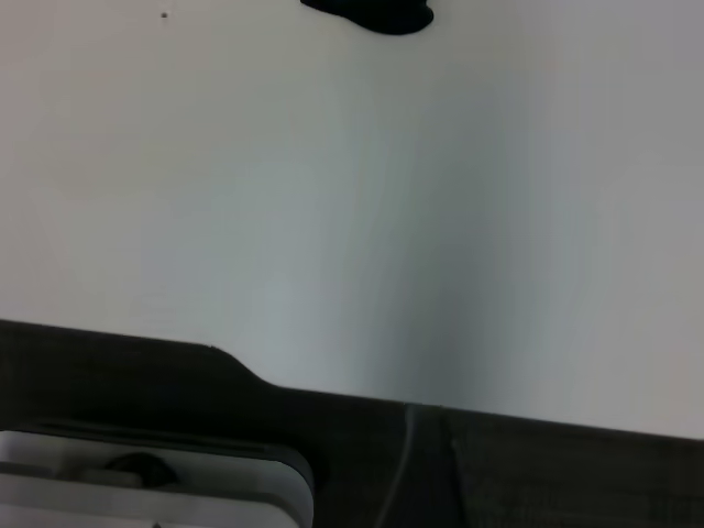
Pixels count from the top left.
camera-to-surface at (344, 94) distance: 51 cm
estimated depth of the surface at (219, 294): 51 cm
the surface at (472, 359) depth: 52 cm
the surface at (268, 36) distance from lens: 50 cm
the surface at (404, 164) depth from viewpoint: 51 cm
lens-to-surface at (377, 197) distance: 51 cm
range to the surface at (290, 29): 51 cm
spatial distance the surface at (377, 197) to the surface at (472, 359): 14 cm
